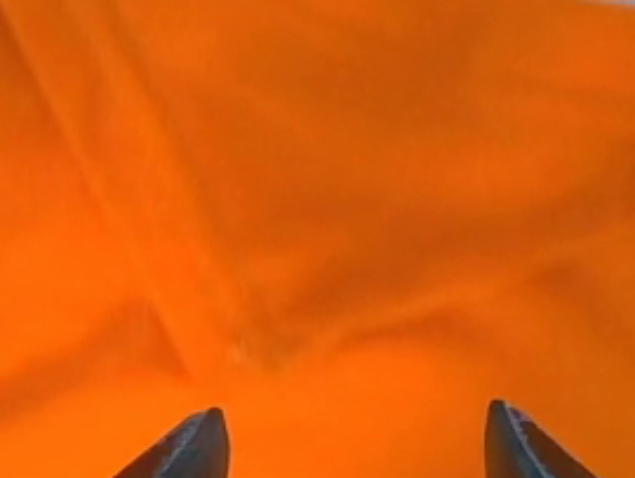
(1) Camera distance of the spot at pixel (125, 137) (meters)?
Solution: 0.196
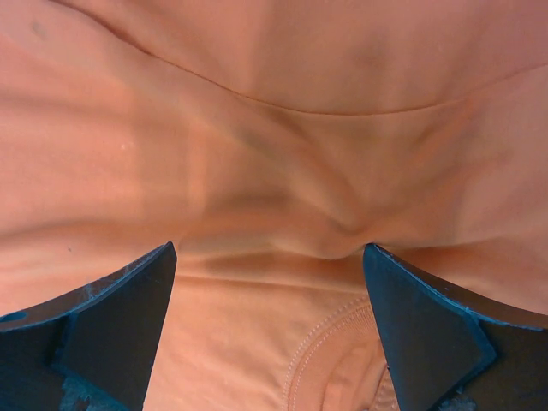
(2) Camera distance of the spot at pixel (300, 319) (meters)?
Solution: 0.179
